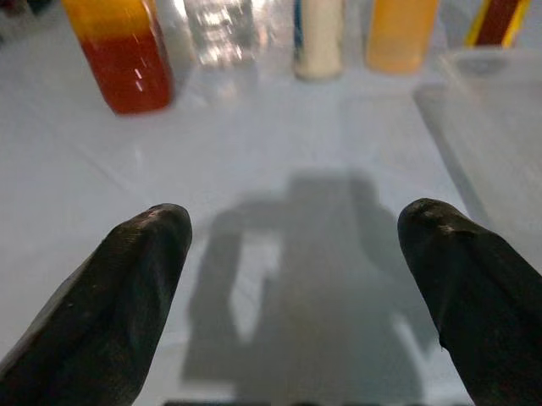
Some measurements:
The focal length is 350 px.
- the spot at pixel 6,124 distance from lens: 286 mm
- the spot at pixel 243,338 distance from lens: 149 mm
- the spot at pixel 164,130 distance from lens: 265 mm
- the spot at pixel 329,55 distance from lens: 271 mm
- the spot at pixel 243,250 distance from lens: 182 mm
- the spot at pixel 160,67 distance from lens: 257 mm
